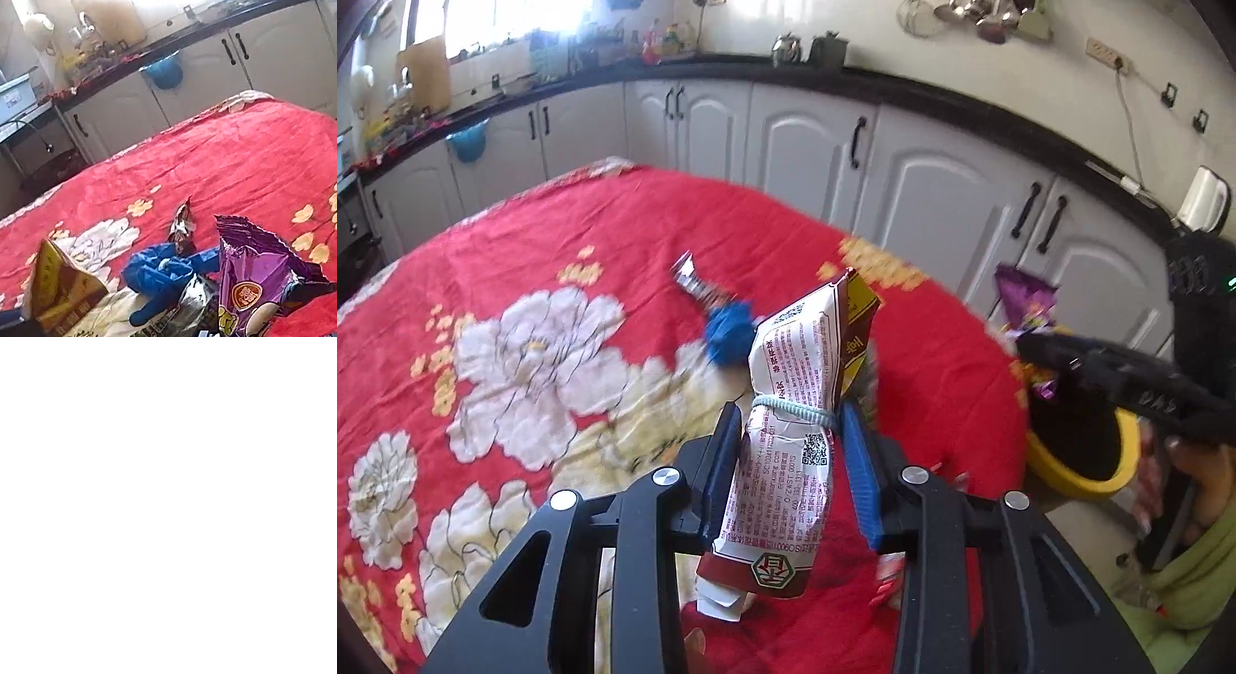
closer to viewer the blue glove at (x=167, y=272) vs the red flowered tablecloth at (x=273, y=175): the blue glove
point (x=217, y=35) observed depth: 160.1 centimeters
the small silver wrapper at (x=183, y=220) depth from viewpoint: 34.6 centimeters
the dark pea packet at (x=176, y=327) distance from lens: 20.9 centimeters
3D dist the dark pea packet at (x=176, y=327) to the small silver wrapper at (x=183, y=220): 14.5 centimeters
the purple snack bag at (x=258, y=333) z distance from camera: 9.4 centimeters
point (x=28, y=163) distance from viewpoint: 188.7 centimeters
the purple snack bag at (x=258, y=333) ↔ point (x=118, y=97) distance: 170.4 centimeters
